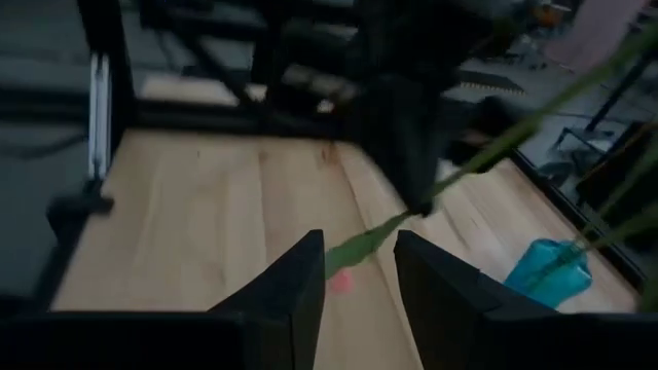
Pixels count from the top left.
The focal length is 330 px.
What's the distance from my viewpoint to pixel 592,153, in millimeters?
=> 2699
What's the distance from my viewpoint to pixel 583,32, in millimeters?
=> 4340
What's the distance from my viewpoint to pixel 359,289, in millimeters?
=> 382
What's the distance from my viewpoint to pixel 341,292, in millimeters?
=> 374
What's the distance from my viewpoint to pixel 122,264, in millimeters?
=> 342
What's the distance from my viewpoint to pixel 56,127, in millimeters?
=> 482
